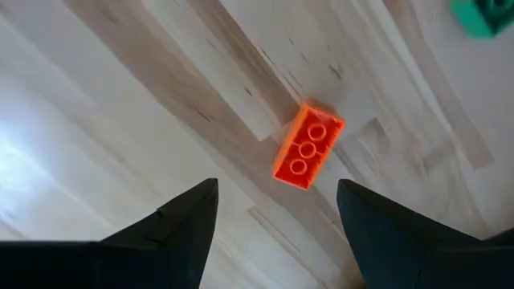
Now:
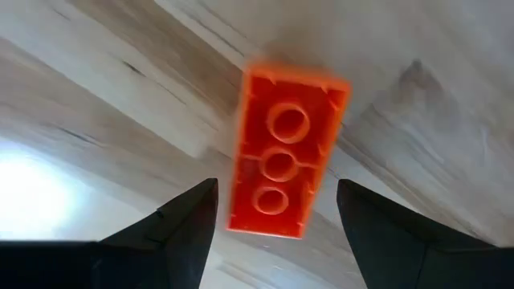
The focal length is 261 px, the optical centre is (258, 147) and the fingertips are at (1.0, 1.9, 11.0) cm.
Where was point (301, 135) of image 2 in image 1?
[320, 138]
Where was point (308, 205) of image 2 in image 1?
[315, 172]
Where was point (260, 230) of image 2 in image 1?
[288, 181]
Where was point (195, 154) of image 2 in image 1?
[261, 139]
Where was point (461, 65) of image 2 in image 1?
[394, 125]
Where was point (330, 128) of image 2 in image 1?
[333, 138]
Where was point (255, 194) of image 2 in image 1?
[292, 162]
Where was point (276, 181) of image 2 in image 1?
[304, 158]
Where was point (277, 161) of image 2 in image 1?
[306, 148]
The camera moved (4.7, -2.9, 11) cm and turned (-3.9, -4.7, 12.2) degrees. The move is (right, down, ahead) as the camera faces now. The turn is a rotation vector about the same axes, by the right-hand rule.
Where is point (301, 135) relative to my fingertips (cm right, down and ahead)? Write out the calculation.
Match in image 1: (320, 138)
Lens distortion: small
Without the rotation = (320, 138) rotated by (3.9, 4.7, -12.2) degrees = (338, 104)
Shift in x = 338 - 301 = 37 px
Pixels from centre = 338 - 258 = 80 px
Depth = (focal length · move right - pixels from centre · move ahead) / shift = (261 · 4.7 - 80 · 11) / 37 = (1226.7 - 880) / 37 = 346.7 / 37 = 9.4 cm
Right of the camera = (x - centre x) · depth / focal length = (301 - 258) · 9.4 / 261 = 1.5 cm
Down from the camera = (y - centre y) · depth / focal length = (135 - 147) · 9.4 / 261 = -0.4 cm
From the fingertips = (right, down, depth) - fingertips = (1.5, -0.4, 9.4) - (1.0, 1.9, 11.0) = (0.5, -2.3, -1.6) cm
Between the fingers? no
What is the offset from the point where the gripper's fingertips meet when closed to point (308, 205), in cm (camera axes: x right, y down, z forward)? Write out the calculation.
Match in image 1: (315, 172)
Lens distortion: small
Without the rotation = (315, 172) rotated by (3.9, 4.7, -12.2) degrees = (340, 140)
Shift in y = 140 - 205 = -65 px
Pixels from centre = 140 - 147 = -7 px
Depth = (focal length · move down - pixels from centre · move ahead) / shift = (261 · (-2.9) - (-7) · 11) / (-65) = (-756.9 - (-77)) / (-65) = -679.9 / (-65) = 10.5 cm
Right of the camera = (x - centre x) · depth / focal length = (308 - 258) · 10.5 / 261 = 2.0 cm
Down from the camera = (y - centre y) · depth / focal length = (205 - 147) · 10.5 / 261 = 2.3 cm
From the fingertips = (right, down, depth) - fingertips = (2.0, 2.3, 10.5) - (1.0, 1.9, 11.0) = (1.0, 0.4, -0.5) cm
Between the fingers? yes
